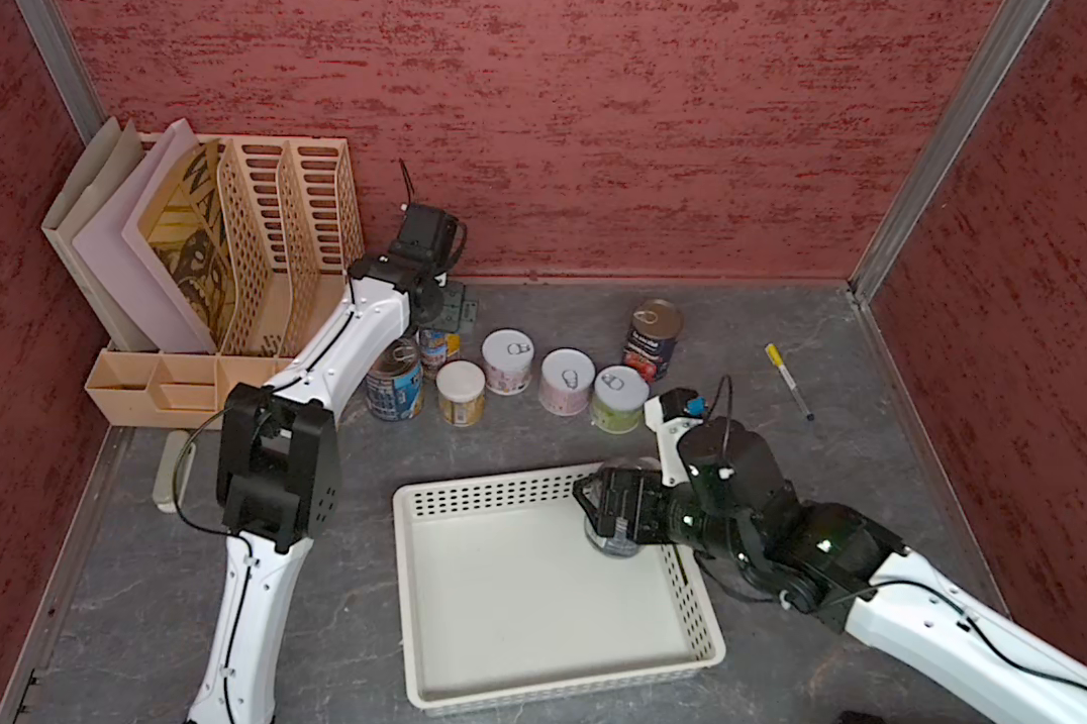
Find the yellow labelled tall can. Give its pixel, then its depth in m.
(441, 343), 1.041 m
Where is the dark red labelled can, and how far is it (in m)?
(657, 321), 1.039 m
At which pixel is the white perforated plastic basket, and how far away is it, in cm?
(507, 595), 90.1 cm
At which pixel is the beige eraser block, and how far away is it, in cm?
(168, 478), 94.1 cm
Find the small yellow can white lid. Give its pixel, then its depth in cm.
(461, 384), 101.3 cm
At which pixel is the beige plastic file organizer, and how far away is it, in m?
(298, 204), 1.101 m
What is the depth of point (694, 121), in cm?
103.3
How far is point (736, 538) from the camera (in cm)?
57.4
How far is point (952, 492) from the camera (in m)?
1.044
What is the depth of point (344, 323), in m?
0.690
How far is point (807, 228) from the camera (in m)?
1.191
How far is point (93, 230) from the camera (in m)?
0.883
